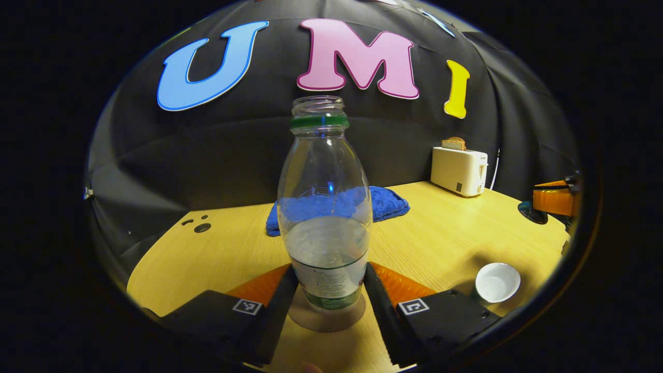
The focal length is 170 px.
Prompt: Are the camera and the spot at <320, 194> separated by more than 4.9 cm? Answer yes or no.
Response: yes

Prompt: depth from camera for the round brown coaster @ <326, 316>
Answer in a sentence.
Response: The camera's distance to the round brown coaster @ <326, 316> comes out to 14.1 cm.

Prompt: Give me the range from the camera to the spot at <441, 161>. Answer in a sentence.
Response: The spot at <441, 161> lies at roughly 52.7 cm from the camera.

